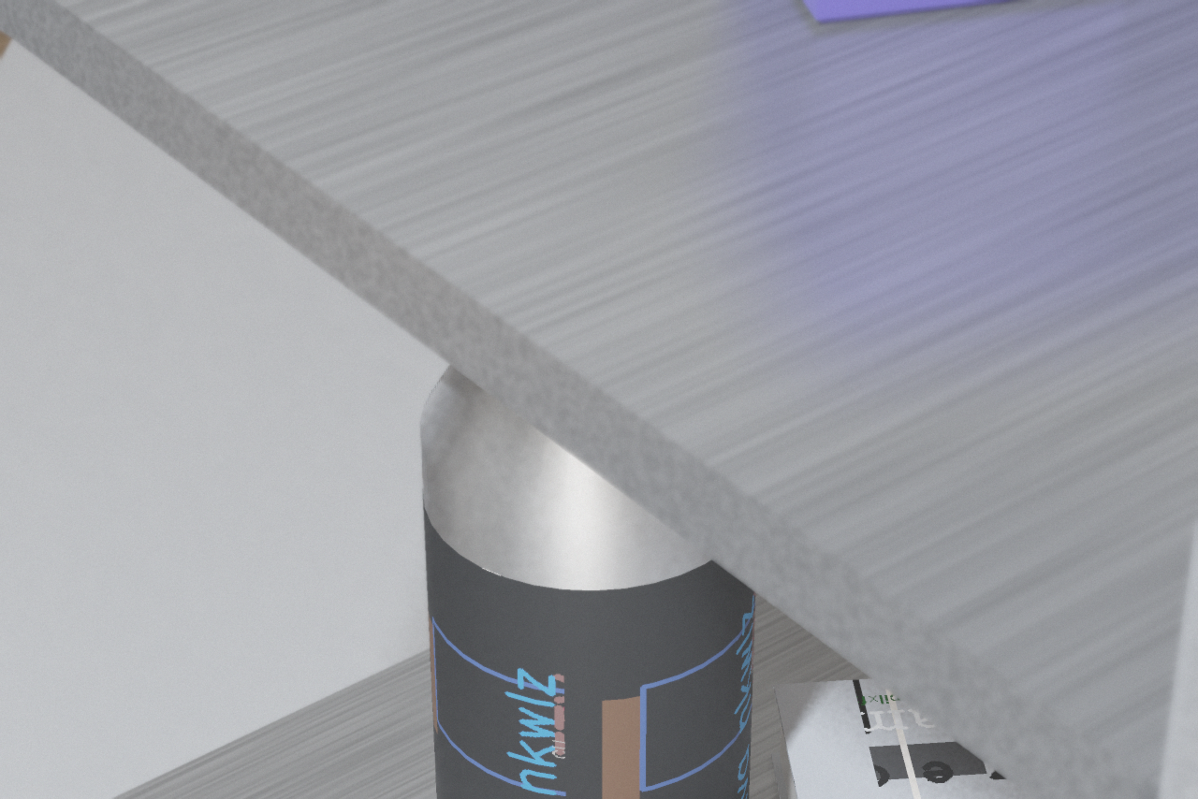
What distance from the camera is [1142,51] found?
1.146ft

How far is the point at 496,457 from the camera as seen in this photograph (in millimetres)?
497

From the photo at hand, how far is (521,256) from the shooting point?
31.1 cm

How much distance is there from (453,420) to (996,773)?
136 millimetres

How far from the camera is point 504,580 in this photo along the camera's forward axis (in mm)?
504

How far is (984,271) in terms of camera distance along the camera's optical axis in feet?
1.011

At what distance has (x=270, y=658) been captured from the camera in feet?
3.321

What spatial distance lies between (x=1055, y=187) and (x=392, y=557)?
2.467 ft

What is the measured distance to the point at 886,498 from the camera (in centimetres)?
27.5

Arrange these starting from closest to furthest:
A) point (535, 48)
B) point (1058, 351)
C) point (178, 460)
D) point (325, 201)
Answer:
point (1058, 351), point (325, 201), point (535, 48), point (178, 460)

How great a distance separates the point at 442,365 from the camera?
1.164 meters

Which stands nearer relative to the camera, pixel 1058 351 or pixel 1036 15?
pixel 1058 351

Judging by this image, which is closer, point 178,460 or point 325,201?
point 325,201

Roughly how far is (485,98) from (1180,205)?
3.16 inches

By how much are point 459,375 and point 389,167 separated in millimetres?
182

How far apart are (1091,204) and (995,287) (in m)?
0.021

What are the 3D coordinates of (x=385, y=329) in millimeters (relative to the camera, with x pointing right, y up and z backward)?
(-86, 28, -1186)

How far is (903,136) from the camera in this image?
1.091ft

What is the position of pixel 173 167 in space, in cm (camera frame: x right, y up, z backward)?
(-18.8, 10.3, -129.8)

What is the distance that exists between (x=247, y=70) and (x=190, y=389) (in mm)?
814

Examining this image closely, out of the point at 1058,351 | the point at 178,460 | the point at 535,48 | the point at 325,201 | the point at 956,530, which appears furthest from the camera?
the point at 178,460

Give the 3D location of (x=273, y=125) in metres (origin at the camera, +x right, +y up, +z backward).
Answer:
(-0.037, 0.031, -0.335)

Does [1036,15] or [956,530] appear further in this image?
[1036,15]
